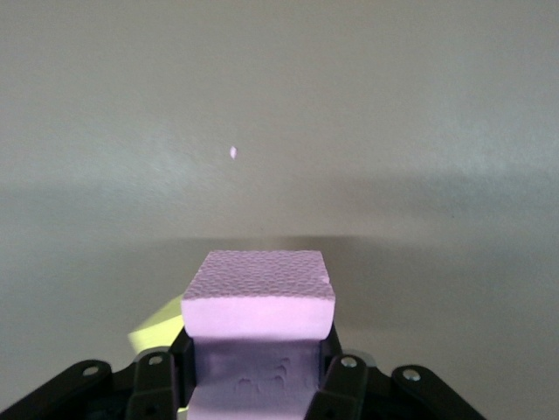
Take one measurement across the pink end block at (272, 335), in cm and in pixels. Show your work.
Real size ≈ 5.4 cm
Endpoints: (190, 335), (327, 335)
Size in pixels = 327 − 190 = 137 px
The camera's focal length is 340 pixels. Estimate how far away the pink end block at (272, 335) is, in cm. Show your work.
Depth = focal length × real size / size in pixels = 340 × 5.4 / 137 = 13.4 cm
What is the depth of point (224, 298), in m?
0.127
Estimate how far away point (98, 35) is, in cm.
25.8
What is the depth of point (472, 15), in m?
0.243
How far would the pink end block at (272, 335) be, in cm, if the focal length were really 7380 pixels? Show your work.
Depth = focal length × real size / size in pixels = 7380 × 5.4 / 137 = 290.9 cm
